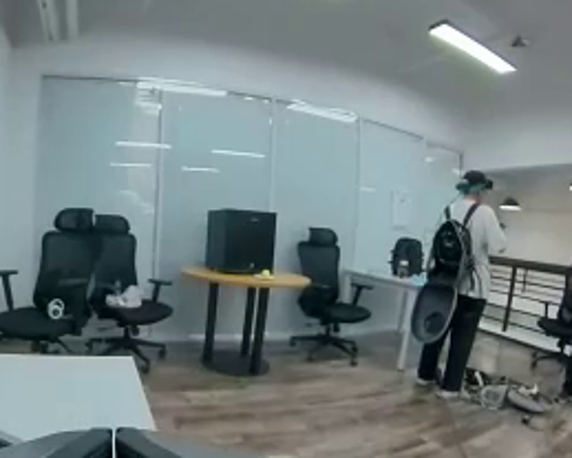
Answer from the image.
Give me the range from the camera to the spot at pixel (16, 262). Round it.
Answer: About 7 ft
Could you tell me how far apart the spot at pixel (208, 80) and the spot at pixel (345, 21) really are? Round it.
Answer: About 6 ft
From this vantage point, how far off is the spot at pixel (104, 211)? Round it.
Answer: About 8 ft
